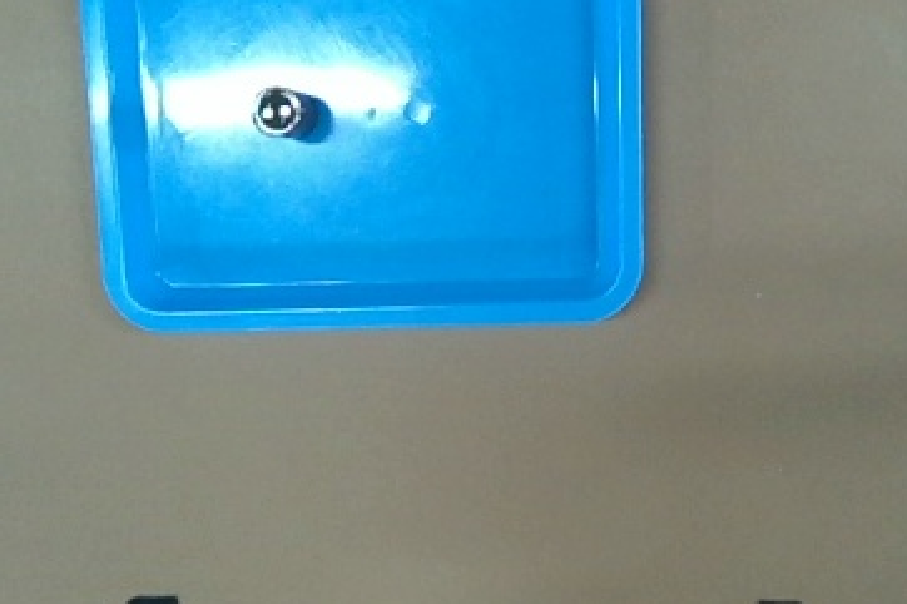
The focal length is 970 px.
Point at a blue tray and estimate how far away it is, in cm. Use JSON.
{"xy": [362, 91], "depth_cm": 60.8}
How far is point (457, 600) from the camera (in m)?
0.657
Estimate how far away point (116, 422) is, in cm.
63.7
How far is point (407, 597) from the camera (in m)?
0.656
